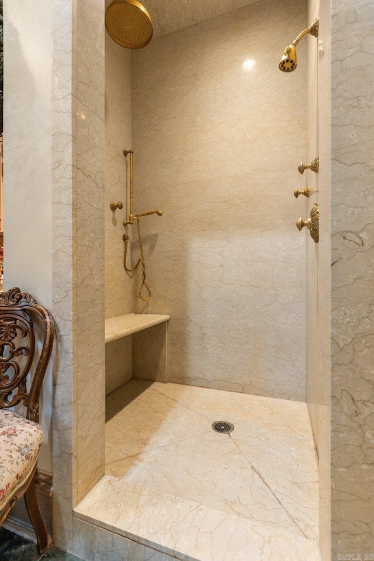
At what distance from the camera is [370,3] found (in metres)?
0.66

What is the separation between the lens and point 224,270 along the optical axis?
7.11 ft

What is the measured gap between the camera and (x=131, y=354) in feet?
8.08

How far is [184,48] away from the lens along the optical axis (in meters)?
2.26

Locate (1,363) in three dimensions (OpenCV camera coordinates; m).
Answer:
(-0.72, 0.32, 1.03)

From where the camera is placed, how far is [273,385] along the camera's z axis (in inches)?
80.2

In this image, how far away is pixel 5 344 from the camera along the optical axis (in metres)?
1.03

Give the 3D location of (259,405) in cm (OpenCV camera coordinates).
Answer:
(52, 90, 193)

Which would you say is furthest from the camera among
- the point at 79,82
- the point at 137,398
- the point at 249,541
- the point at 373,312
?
the point at 137,398

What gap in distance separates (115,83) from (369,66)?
86.4 inches

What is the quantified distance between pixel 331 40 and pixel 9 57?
1225 mm

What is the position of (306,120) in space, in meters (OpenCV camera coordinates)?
(0.86, -1.15, 1.91)

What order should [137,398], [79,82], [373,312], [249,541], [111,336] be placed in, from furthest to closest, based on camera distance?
[137,398]
[111,336]
[79,82]
[249,541]
[373,312]

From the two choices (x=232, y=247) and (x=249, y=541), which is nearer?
(x=249, y=541)

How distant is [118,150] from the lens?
2271mm

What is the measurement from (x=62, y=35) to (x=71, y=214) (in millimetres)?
675

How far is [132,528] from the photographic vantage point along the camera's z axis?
0.91 meters

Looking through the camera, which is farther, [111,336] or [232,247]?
[232,247]

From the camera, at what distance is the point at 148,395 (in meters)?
2.12

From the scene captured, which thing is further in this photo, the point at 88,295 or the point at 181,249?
the point at 181,249

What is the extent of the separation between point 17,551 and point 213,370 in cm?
150

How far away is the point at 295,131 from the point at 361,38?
1436 millimetres

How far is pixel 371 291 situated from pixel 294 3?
2.46m
